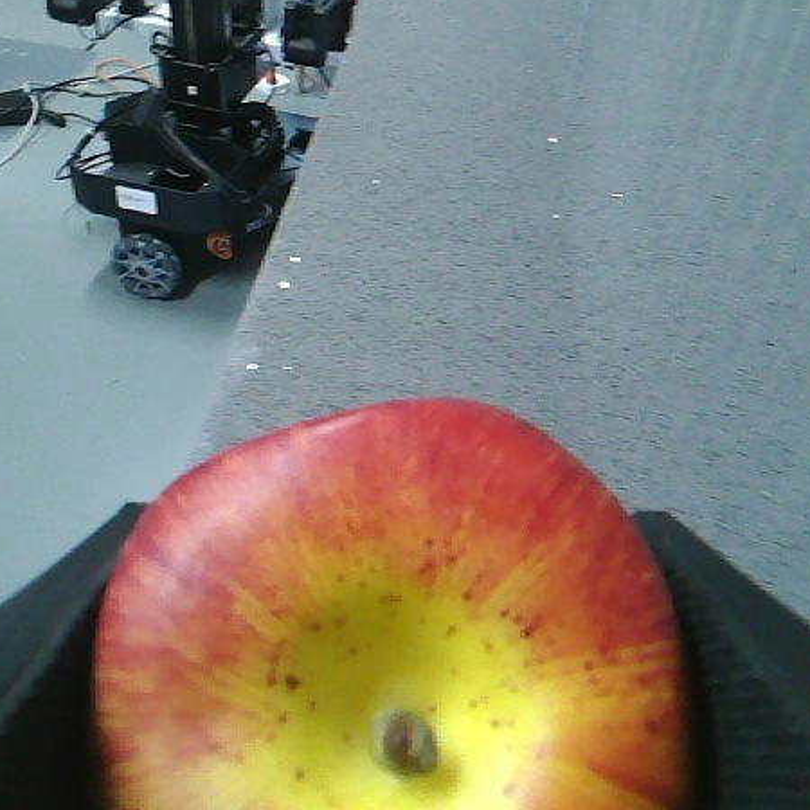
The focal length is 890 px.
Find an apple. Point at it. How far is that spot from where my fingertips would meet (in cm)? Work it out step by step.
Where the fingertips would meet: pixel (402, 571), depth ≈ 12.0 cm
Apple: pixel (389, 607), depth ≈ 8.8 cm
Ahead = object depth − fingertip depth = 8.8 − 12.0 = -3.2 cm
Right of the fingertips ≈ -0.1 cm
Down from the fingertips ≈ -0.5 cm
Total distance = √(ahead² + right² + down²) = √((-3.2)² + (-0.1)² + (-0.5)²) = 3.2 cm
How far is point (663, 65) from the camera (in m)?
0.970
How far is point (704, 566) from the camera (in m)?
0.097
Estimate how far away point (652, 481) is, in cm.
51.1
